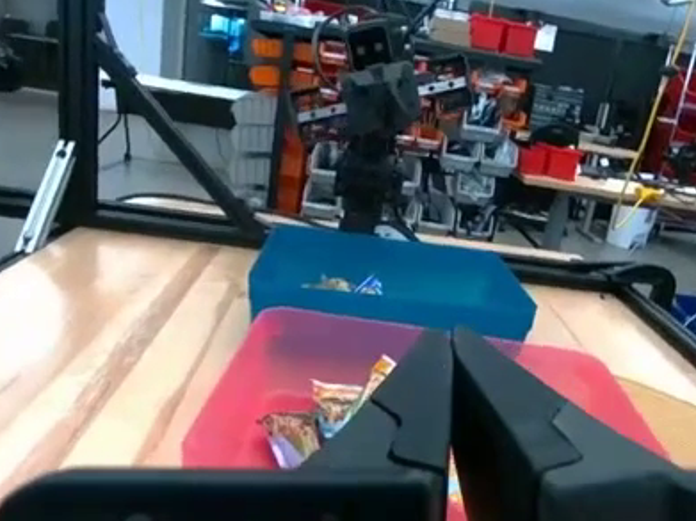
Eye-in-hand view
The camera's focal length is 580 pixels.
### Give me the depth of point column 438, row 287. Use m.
approx. 0.65 m

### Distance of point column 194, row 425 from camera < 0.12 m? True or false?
false

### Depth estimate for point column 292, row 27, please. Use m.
approx. 2.51 m

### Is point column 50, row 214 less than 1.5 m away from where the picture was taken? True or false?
true

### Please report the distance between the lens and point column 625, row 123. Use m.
approx. 3.62 m

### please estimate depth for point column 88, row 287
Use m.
approx. 0.58 m

